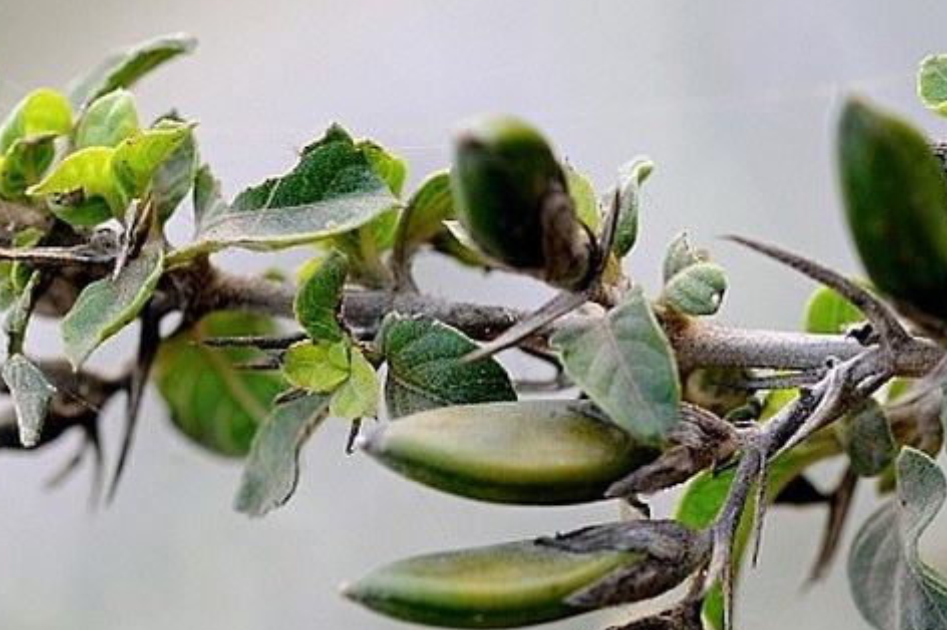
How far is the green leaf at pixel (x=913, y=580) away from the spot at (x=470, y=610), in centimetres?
3.6 cm
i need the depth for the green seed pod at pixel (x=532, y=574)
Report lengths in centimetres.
13.1 cm
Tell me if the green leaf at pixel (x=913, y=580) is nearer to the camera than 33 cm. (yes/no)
yes
